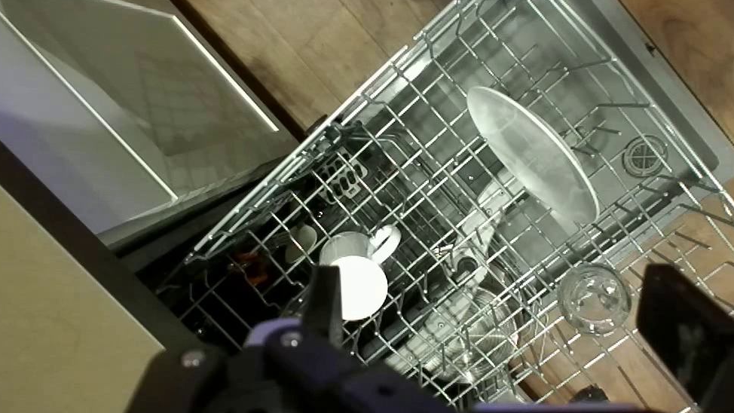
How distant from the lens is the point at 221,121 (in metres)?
0.960

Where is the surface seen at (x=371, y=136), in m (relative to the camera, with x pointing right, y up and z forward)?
(0.007, 0.092, 0.730)

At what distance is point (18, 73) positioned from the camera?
1.920 ft

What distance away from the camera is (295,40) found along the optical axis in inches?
51.66

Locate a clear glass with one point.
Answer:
(594, 298)

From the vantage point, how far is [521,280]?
2.331 ft

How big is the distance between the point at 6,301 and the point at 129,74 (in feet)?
1.457

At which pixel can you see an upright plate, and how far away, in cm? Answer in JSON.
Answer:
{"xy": [533, 153], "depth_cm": 59.5}

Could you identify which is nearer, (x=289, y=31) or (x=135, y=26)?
(x=135, y=26)

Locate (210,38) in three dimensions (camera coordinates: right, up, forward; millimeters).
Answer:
(-364, 393, 1333)

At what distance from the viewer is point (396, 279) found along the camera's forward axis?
0.736 m

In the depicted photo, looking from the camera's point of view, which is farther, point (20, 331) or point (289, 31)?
point (289, 31)

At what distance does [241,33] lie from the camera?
4.337ft

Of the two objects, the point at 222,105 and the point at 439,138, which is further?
the point at 222,105

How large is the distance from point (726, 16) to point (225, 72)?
1.029 metres

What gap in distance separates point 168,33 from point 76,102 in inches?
19.77

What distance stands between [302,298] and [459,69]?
0.374m

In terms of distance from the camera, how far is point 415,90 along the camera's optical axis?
28.23 inches

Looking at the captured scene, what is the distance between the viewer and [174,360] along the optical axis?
106 millimetres

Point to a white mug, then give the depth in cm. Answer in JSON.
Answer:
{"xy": [364, 289], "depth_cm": 64.5}
